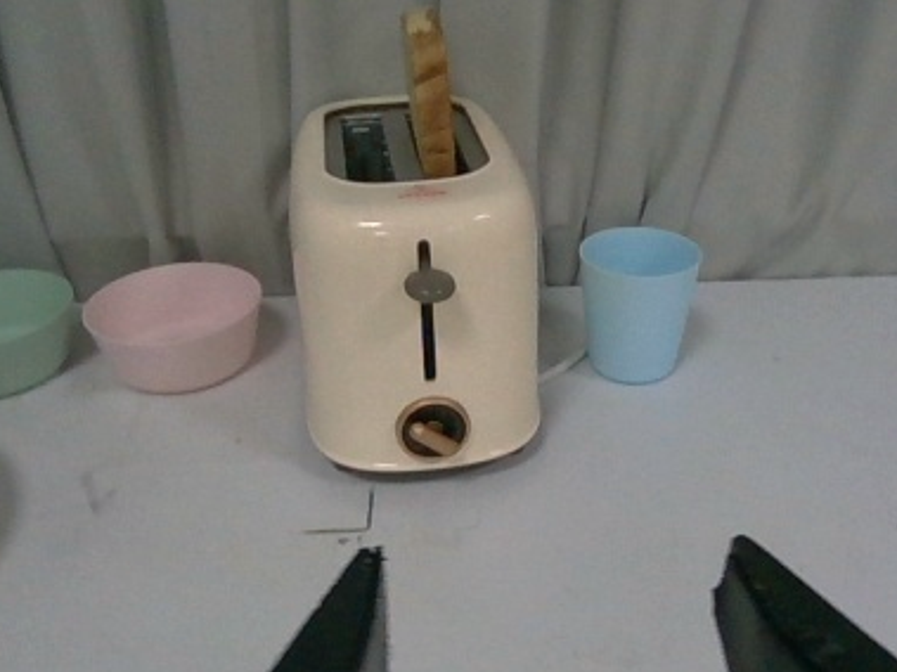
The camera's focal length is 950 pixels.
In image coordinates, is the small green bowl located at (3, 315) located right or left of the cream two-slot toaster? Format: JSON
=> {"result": "left"}
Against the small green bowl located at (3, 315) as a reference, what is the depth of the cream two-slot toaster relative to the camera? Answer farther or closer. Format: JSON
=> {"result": "closer"}
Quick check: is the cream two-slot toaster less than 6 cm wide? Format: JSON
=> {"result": false}
